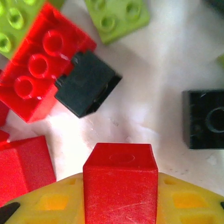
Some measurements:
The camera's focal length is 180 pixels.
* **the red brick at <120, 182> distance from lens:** 75 mm.
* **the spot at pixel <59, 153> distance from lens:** 136 mm.
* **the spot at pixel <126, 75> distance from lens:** 122 mm.
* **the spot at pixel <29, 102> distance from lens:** 118 mm.
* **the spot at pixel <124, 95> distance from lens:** 123 mm.
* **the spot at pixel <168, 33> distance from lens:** 114 mm.
